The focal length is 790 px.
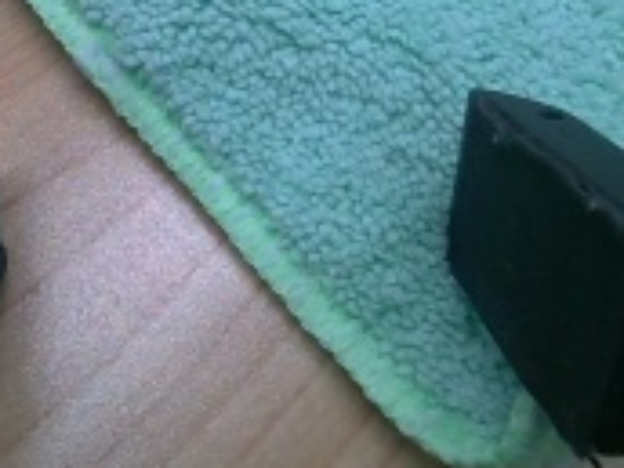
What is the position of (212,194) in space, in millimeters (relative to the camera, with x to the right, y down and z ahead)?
(-14, -6, 110)

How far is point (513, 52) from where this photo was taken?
0.372ft

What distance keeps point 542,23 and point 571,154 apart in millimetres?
41

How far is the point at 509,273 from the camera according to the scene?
3.53 inches

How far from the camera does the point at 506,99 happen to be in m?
0.10

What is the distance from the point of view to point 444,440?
0.341 ft

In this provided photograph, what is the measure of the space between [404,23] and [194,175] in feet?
0.12

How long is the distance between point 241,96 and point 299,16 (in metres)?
0.01

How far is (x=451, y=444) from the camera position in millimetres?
104

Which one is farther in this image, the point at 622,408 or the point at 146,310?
the point at 146,310

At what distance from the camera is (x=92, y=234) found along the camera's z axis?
105 millimetres

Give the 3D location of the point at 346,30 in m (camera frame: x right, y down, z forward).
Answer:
(0.004, -0.027, 0.106)

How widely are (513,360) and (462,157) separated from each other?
0.077ft

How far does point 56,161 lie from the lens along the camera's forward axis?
0.11 meters

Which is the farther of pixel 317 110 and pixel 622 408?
pixel 317 110

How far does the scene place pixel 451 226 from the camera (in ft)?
0.33

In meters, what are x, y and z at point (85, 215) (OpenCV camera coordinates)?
(-0.031, -0.002, 0.106)

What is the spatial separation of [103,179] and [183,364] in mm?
28

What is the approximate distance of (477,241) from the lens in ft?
0.31
